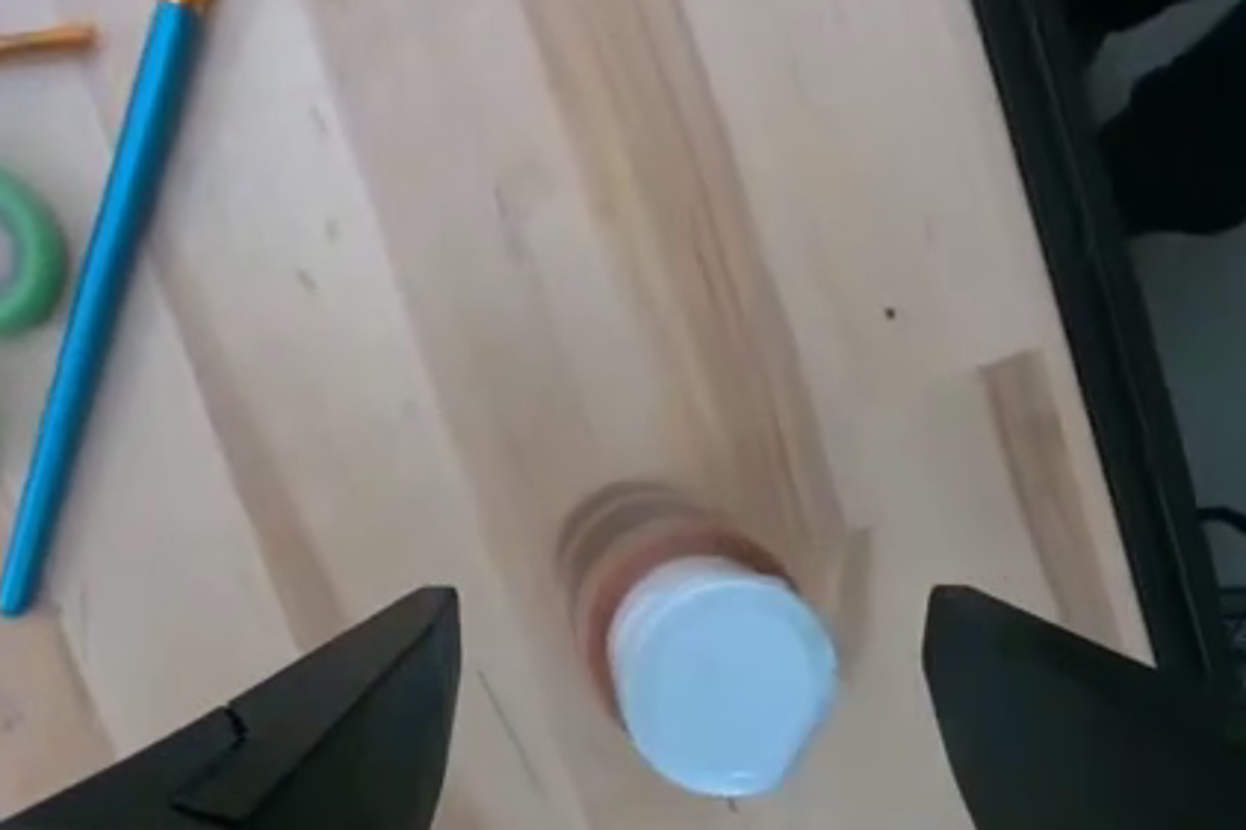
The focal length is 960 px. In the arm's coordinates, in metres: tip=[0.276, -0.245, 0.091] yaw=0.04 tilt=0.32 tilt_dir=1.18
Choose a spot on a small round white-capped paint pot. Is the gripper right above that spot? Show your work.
Small round white-capped paint pot: pixel (701, 671)
Where the gripper would land: (692, 612)
Error right in the picture ≈ 0.001 m
Error up in the picture ≈ -0.007 m
Picture right, in the arm's axes = (cos(yaw), sin(yaw)) = (cos(0.04), sin(0.04)) = (0.999, 0.040)
Picture up, in the arm's axes = (-sin(yaw), cos(yaw)) = (-0.040, 0.999)
Move = error right · picture right + error up · picture up = 0.001 · (0.999, 0.040) + (-0.007) · (-0.040, 0.999) = (0.001, -0.007) m
New position = tip + move = (0.276, -0.245) + (0.001, -0.007) = (0.277, -0.252) m
Distance to move = √(0.001² + (-0.007)²) = 0.007 m
Lined up (within 0.02 m)? 0.007 < 0.02, so yes
